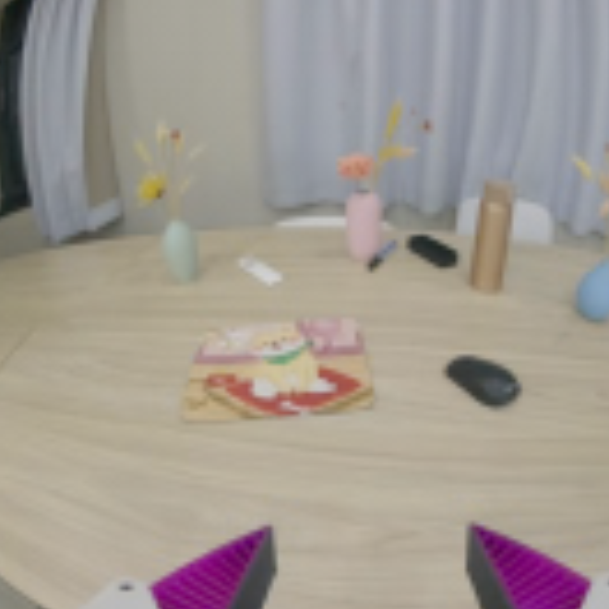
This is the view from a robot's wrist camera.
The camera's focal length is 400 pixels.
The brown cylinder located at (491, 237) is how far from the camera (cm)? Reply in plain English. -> Depth: 66.6 cm.
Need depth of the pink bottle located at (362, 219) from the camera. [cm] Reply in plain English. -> The depth is 79.8 cm.
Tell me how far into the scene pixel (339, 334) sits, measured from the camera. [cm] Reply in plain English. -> Somewhere near 62.7 cm.
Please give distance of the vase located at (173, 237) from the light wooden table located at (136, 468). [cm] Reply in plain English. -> They're about 47.7 cm apart.
